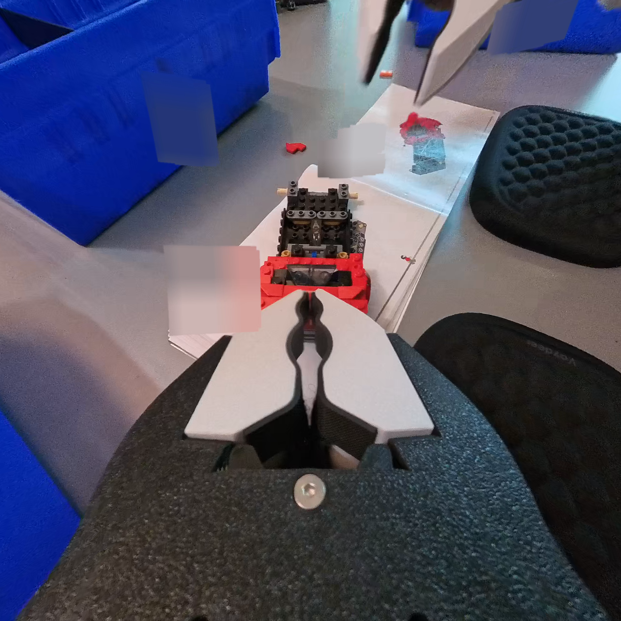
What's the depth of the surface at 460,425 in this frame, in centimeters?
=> 6.5 centimeters
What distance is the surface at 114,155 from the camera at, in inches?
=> 7.6 inches
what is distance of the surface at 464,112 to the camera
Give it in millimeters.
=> 285 millimeters
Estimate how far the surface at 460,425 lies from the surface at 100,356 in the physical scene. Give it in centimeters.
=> 20.1 centimeters
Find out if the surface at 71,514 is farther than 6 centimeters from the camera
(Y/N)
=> Y
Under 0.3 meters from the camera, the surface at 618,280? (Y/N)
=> Y
